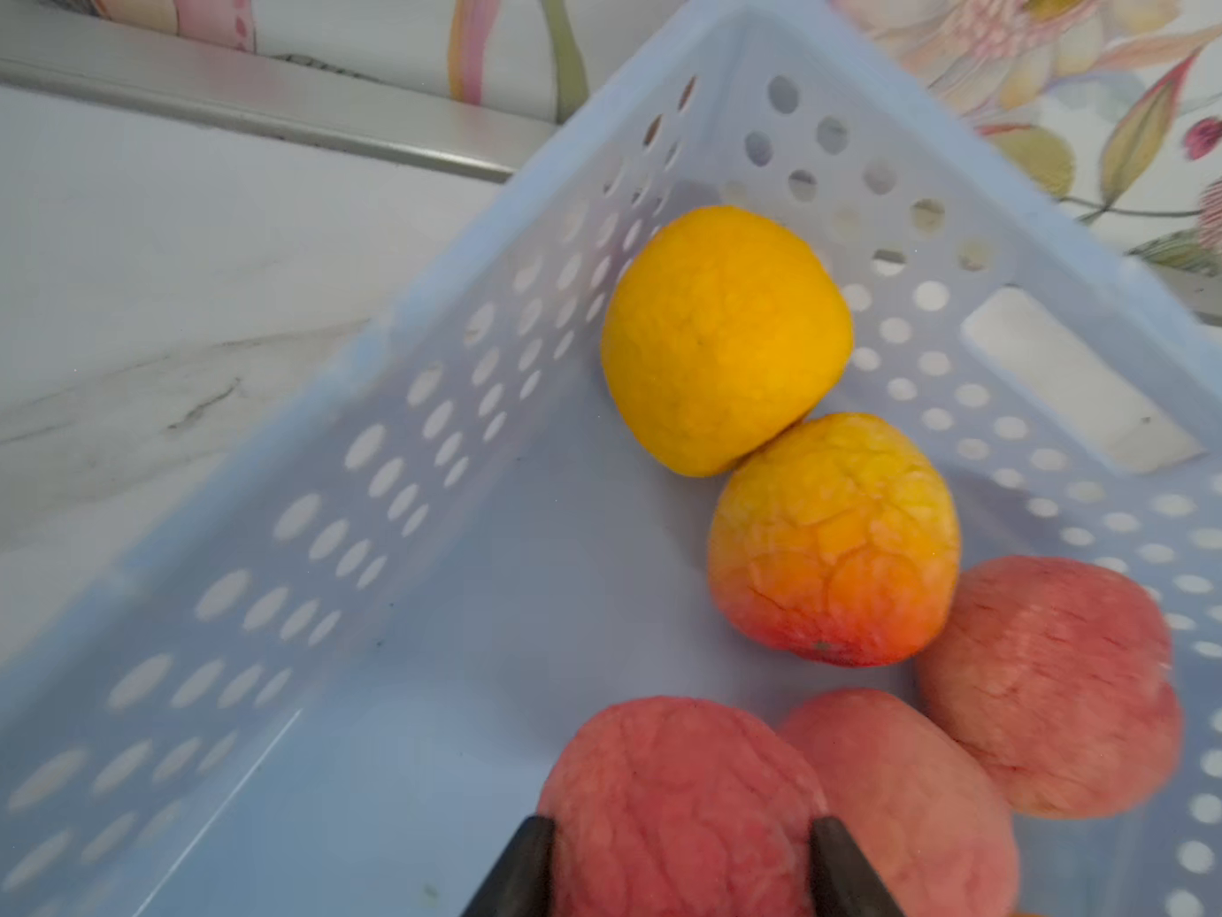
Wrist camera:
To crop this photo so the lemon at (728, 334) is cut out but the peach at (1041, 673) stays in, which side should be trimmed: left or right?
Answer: Left.
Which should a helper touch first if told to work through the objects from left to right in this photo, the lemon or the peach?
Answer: The lemon.
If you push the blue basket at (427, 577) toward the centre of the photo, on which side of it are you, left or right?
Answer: Left.
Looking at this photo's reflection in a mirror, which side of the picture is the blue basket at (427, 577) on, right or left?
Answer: Right.
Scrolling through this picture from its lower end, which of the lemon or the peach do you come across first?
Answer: The peach.
